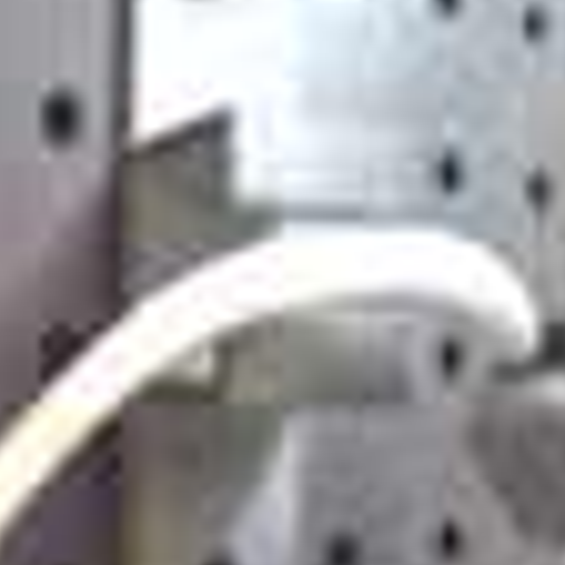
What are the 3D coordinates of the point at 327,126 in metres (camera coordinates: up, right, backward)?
(0.015, 0.006, -0.131)

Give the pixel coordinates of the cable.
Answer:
[196,337]

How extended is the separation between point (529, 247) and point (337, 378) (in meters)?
0.075

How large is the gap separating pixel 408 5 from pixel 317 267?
7.4cm

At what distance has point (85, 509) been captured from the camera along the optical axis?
140mm

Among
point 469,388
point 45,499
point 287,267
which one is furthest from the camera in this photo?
point 469,388

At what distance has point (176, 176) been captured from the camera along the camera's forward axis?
0.143m

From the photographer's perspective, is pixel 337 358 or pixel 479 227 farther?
pixel 479 227

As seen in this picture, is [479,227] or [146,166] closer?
[146,166]

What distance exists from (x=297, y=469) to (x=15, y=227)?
0.049 metres

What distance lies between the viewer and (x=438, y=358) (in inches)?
7.49

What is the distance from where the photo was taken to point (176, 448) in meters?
0.143

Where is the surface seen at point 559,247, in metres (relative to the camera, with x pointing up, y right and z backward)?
(0.005, 0.053, -0.199)

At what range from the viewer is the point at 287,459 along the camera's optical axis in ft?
0.503

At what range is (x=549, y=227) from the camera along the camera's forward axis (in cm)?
19.7

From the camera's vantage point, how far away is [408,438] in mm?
173

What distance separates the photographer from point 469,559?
0.181 meters
